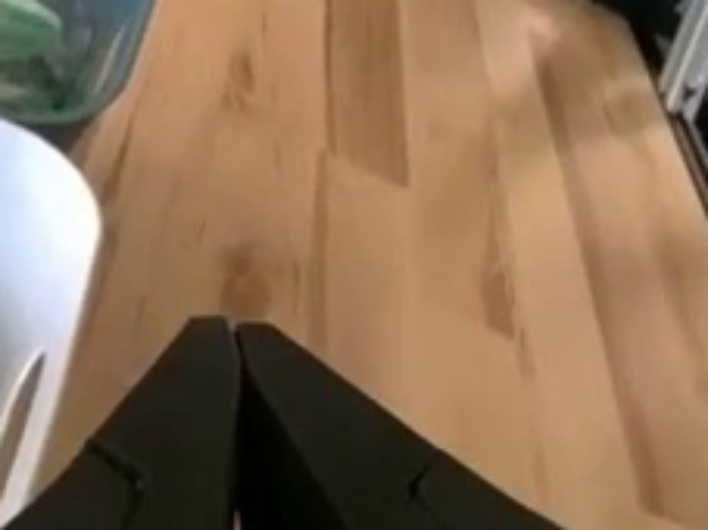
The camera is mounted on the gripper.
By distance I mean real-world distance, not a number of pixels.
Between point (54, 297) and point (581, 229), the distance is 13.5 inches.
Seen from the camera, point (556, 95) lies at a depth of 23.6 inches.
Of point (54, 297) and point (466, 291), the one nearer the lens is point (54, 297).
